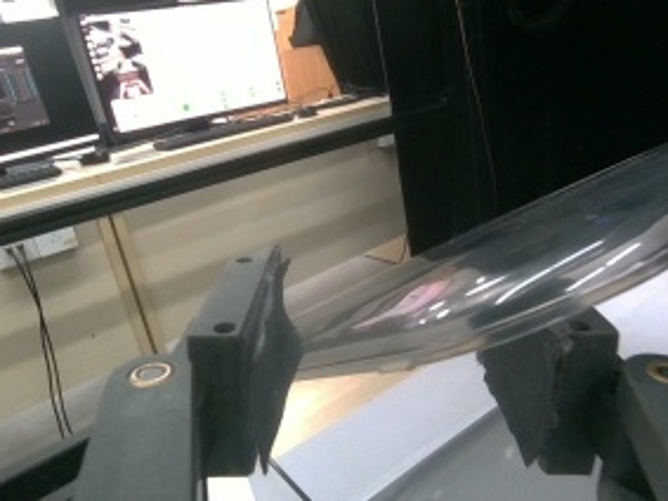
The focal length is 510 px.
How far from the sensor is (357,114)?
138.2cm

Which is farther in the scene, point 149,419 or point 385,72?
point 385,72

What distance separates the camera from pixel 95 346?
1.285m

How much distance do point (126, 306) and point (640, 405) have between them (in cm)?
138.4

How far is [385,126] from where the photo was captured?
49.83 inches

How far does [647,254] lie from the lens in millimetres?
85

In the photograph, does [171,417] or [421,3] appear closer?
[171,417]

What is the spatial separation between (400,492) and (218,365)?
217 millimetres

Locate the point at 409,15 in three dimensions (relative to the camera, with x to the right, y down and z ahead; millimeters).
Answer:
(184, -572, 1252)

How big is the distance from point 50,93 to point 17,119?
0.370 feet

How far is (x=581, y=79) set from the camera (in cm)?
126.3

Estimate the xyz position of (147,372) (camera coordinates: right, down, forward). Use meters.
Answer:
(-0.027, 0.018, 0.075)

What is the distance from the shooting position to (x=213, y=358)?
2.94 inches

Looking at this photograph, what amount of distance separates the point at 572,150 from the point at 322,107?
856 mm

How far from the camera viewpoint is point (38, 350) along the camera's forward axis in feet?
3.922

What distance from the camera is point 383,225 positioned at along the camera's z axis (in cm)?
182.1

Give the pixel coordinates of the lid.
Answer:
[562,239]
